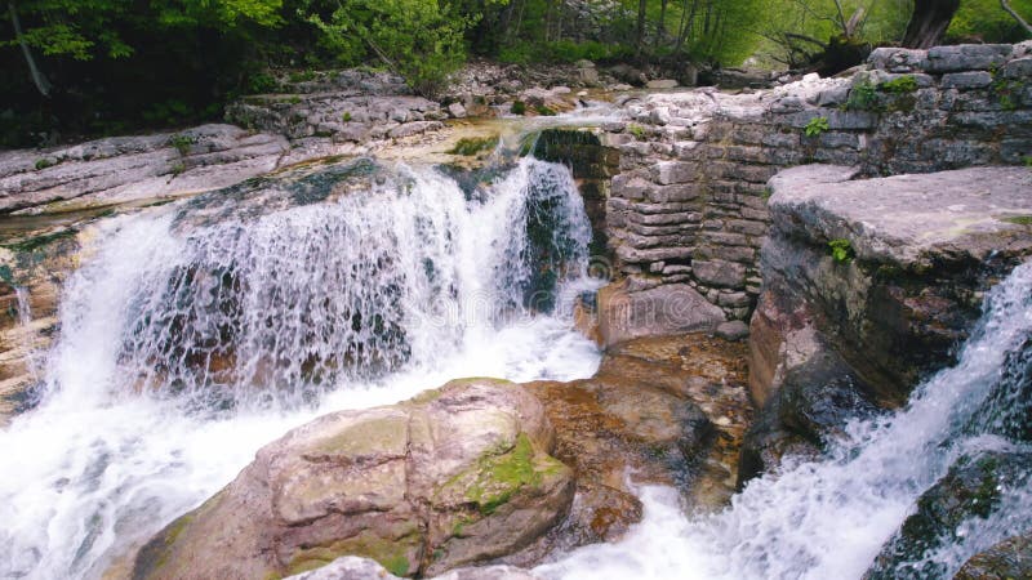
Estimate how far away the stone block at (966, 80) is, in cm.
435.5
